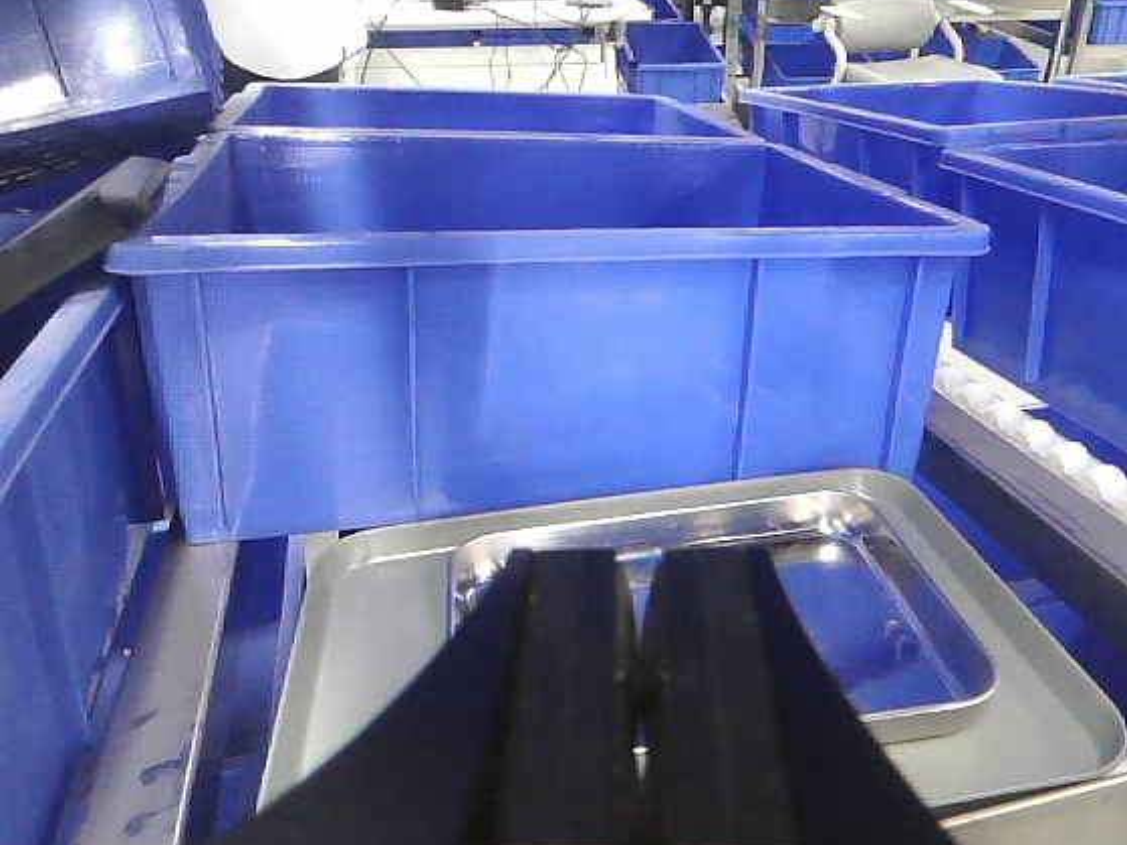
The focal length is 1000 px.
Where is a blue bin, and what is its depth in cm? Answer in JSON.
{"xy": [547, 349], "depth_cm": 55.0}
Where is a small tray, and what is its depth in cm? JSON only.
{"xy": [847, 614], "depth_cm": 51.5}
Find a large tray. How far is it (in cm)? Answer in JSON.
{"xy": [1049, 712], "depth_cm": 43.3}
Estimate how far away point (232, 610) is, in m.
0.519
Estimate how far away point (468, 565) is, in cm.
53.1
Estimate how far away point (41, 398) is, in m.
0.380
